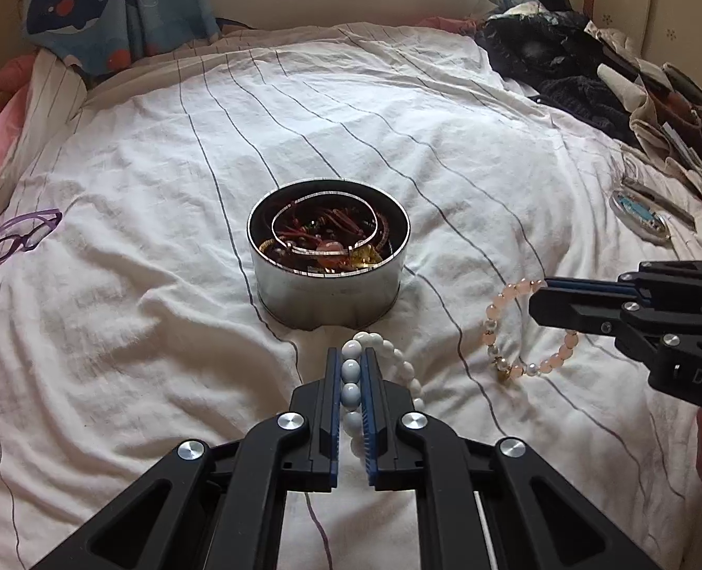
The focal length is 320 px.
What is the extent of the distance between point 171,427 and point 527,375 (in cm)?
20.5

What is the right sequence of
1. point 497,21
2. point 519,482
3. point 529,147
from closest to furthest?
point 519,482 < point 529,147 < point 497,21

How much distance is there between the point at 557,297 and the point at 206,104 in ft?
1.78

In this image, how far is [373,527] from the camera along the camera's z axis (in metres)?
0.11

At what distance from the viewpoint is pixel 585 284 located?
4.75 inches

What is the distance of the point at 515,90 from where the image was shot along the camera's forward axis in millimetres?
600

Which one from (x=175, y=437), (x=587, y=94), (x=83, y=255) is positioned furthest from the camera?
(x=587, y=94)

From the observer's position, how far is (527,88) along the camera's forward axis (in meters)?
0.60

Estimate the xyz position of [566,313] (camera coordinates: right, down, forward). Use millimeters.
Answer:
(96, 13, 120)

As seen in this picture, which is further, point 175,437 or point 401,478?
point 175,437

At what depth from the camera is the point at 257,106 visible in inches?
16.51

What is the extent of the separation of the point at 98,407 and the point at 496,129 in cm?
51.5

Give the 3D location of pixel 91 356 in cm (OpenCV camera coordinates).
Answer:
(-15.4, 4.4, 14.2)

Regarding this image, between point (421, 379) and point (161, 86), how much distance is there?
0.72 metres

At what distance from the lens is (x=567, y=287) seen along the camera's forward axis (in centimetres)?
12.8

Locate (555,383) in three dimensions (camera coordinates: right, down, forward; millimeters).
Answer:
(131, 63, 169)

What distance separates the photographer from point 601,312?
105 millimetres

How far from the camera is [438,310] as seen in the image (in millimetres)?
191

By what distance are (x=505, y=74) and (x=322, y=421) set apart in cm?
90.0

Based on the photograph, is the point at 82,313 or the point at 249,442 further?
the point at 82,313

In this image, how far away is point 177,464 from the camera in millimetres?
61

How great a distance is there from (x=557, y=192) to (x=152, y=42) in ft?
3.04

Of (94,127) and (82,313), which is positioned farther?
(94,127)
